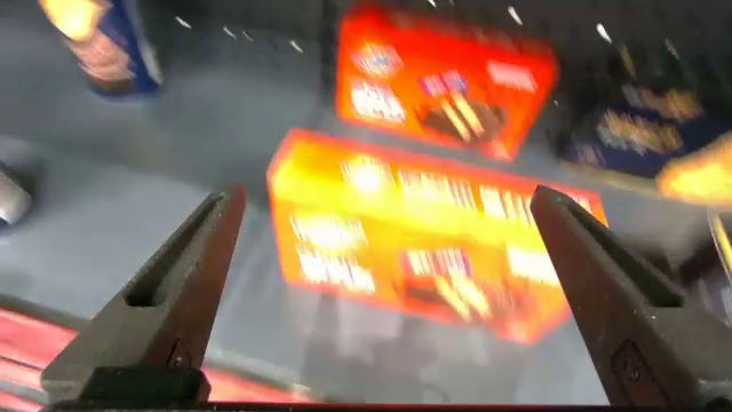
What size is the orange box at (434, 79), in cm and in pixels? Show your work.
Actual span ≈ 18.4 cm
Endpoints: (339, 56), (542, 105)
Apparent span = √((542 − 339)² + (105 − 56)²) = 209 px
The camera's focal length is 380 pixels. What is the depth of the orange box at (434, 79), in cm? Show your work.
Depth = focal length × actual span ÷ apparent span = 380 × 18.4 ÷ 209 = 33.5 cm
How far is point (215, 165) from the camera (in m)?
0.327
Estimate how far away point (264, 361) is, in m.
0.232
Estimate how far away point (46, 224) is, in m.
0.276
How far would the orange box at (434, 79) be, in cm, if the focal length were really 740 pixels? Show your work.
Depth = focal length × actual span ÷ apparent span = 740 × 18.4 ÷ 209 = 65.1 cm
